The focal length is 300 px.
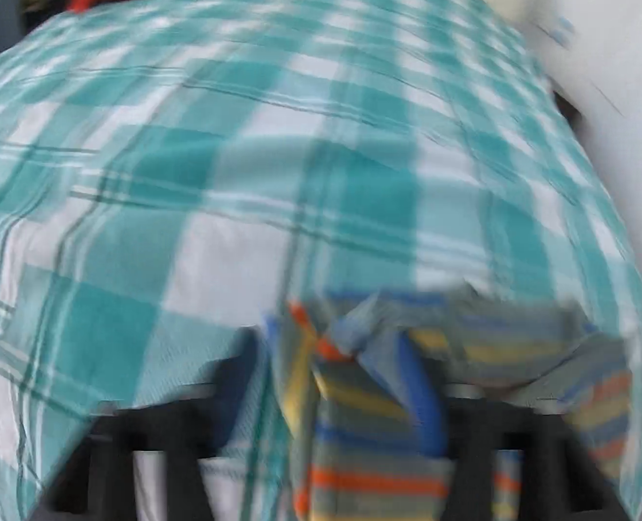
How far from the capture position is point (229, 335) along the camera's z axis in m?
0.17

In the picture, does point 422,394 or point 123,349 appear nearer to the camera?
point 422,394

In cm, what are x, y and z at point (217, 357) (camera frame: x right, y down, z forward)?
(-6.0, 5.7, 16.0)

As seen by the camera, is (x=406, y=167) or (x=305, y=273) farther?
(x=406, y=167)

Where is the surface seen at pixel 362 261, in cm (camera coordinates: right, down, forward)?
(2.9, 0.1, 20.7)

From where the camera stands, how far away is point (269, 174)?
22.2 centimetres

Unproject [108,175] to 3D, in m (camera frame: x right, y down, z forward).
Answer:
(-0.176, -0.069, 0.194)

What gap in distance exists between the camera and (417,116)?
1.066 feet

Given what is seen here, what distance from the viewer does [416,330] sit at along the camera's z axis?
189 mm

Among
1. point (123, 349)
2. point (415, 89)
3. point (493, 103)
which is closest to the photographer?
point (123, 349)

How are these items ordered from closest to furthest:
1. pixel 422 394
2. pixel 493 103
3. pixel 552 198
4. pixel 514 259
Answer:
pixel 422 394 < pixel 514 259 < pixel 552 198 < pixel 493 103

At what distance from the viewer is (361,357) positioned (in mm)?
171

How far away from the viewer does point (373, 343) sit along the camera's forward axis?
0.18 meters

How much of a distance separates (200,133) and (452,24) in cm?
88.3

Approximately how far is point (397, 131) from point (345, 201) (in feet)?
0.42

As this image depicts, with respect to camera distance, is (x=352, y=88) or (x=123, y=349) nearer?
(x=123, y=349)

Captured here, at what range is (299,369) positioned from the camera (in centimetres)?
15.9

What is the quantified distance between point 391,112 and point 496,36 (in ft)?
3.00

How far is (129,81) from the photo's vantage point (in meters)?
0.26

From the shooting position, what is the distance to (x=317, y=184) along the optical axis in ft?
0.74

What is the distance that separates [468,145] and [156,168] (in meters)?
0.34

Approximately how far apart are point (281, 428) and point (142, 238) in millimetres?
153

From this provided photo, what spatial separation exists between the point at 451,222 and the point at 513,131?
329 millimetres
